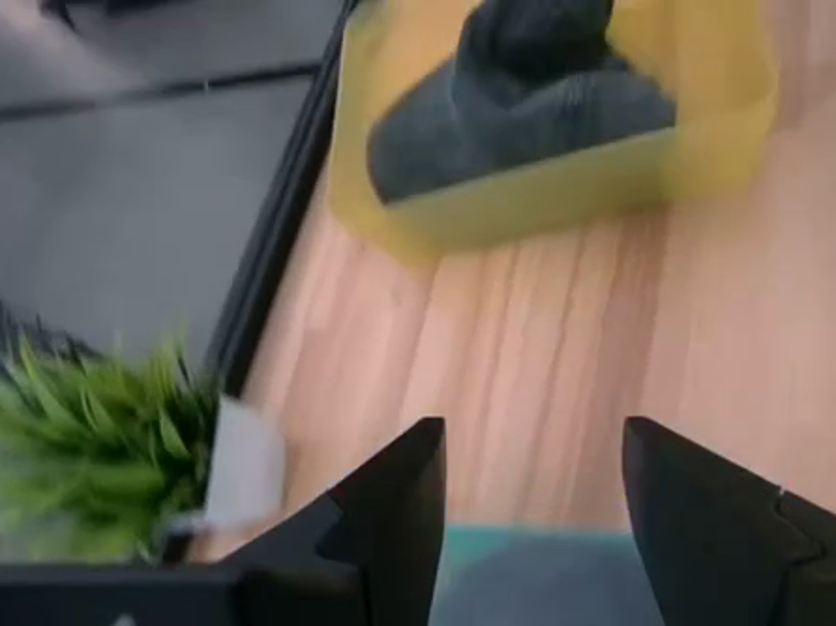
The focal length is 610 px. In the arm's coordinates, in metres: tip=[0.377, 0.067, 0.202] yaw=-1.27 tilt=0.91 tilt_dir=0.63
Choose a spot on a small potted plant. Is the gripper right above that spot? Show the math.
Small potted plant: at (92, 430)
Going straight down, the gripper lands at: (680, 583)
Offset right in the picture ≈ -0.239 m
Offset up in the picture ≈ 0.064 m
Picture right, in the arm's axes = (cos(yaw), sin(yaw)) = (cos(-1.27), sin(-1.27)) = (0.296, -0.955)
Picture up, in the arm's axes = (-sin(yaw), cos(yaw)) = (0.955, 0.296)
Move = offset right * picture right + offset up * picture up = -0.239 * (0.296, -0.955) + 0.064 * (0.955, 0.296) = (-0.010, 0.247) m
Goal = tip + move = (0.377, 0.067) + (-0.010, 0.247) = (0.367, 0.314) m
Length of the move = sqrt((-0.010)^2 + 0.247^2) = 0.247 m
Lined up (within 0.02 m)? 0.247 >= 0.02, so no
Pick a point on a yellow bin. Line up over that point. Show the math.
Yellow bin: at (692, 40)
Going straight down, the gripper lands at: (680, 583)
Offset right in the picture ≈ 0.062 m
Offset up in the picture ≈ 0.327 m
Picture right, in the arm's axes = (cos(yaw), sin(yaw)) = (cos(-1.27), sin(-1.27)) = (0.296, -0.955)
Picture up, in the arm's axes = (-sin(yaw), cos(yaw)) = (0.955, 0.296)
Move = offset right * picture right + offset up * picture up = 0.062 * (0.296, -0.955) + 0.327 * (0.955, 0.296) = (0.331, 0.038) m
Goal = tip + move = (0.377, 0.067) + (0.331, 0.038) = (0.708, 0.105) m
Length of the move = sqrt(0.331^2 + 0.038^2) = 0.333 m
Lined up before the move (within 0.02 m)? 0.333 >= 0.02, so no
